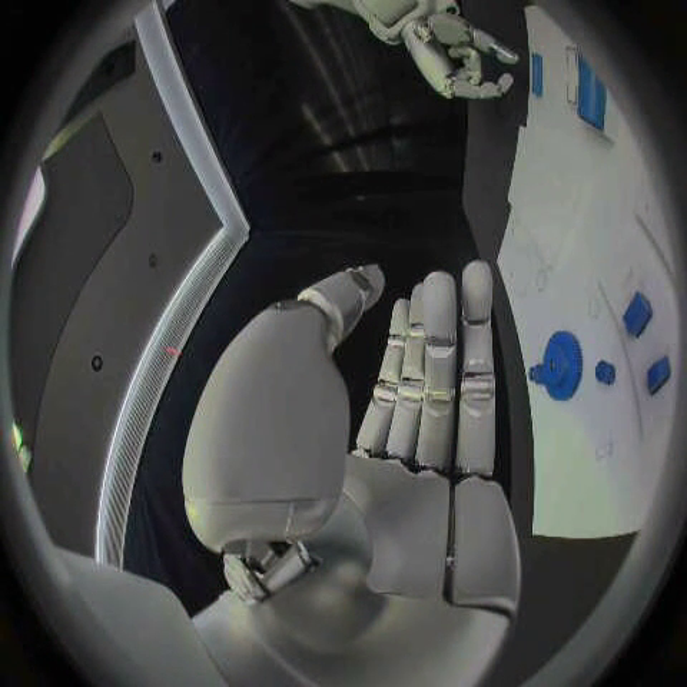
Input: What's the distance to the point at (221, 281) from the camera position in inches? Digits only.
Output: 46.9
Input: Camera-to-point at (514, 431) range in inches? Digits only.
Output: 9.6
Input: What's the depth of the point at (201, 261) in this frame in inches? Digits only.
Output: 43.1
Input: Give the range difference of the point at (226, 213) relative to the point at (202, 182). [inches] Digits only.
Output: 8.4
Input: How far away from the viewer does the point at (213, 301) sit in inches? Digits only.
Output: 43.9
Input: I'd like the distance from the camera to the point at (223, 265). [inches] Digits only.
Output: 47.4
